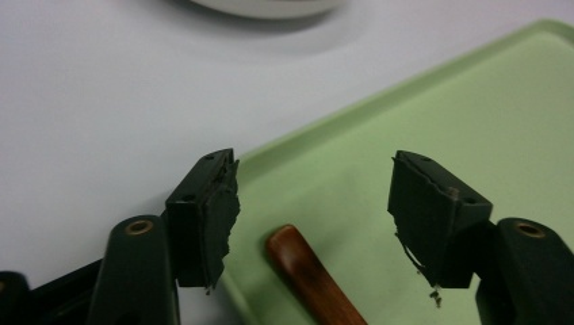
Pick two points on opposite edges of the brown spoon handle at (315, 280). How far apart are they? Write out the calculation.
Real size ~ 1.4 cm
Endpoints: (296, 295), (326, 272)
Size in the image = sqrt((326 - 296)**2 + (295 - 272)**2) = 38 px
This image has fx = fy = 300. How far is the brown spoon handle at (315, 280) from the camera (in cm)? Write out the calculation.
Distance from the camera = focal length * real size / size in the image = 300 * 1.4 / 38 = 11.1 cm
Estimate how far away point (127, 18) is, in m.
0.182
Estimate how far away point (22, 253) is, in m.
0.105
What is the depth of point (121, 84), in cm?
15.3
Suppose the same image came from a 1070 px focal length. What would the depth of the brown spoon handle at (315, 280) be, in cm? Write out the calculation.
Distance from the camera = focal length * real size / size in the image = 1070 * 1.4 / 38 = 39.4 cm
